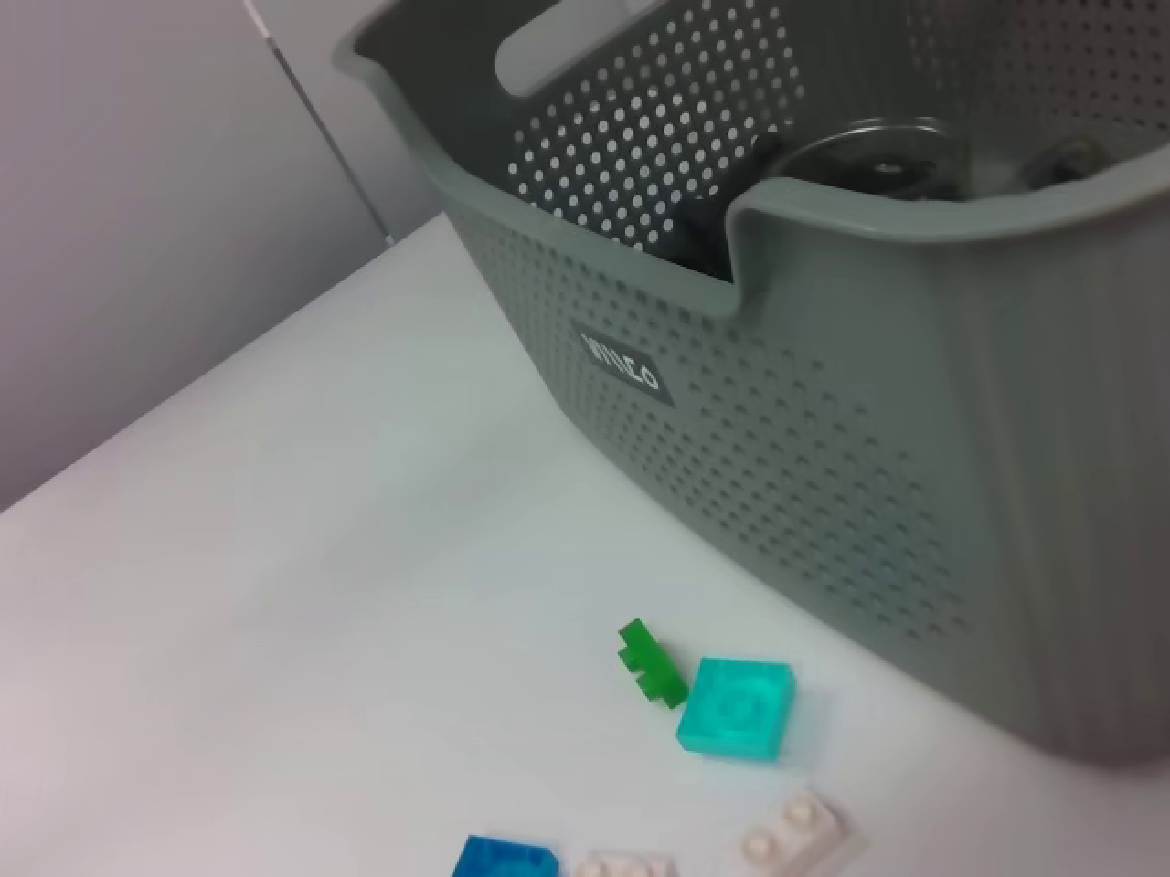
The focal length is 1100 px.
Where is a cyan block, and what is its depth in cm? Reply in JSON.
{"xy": [735, 706], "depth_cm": 36.5}
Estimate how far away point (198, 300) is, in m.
0.83
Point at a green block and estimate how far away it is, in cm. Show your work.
Pixel: (651, 660)
Endpoints: (625, 628), (678, 706)
Apparent size = sqrt((678 - 625)^2 + (706 - 628)^2) = 94 px
Physical size: about 3.4 cm
Depth = focal length * physical size / apparent size = 1100 * 3.4 / 94 = 39.8 cm
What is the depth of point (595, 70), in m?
0.51
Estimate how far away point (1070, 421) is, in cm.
21.5
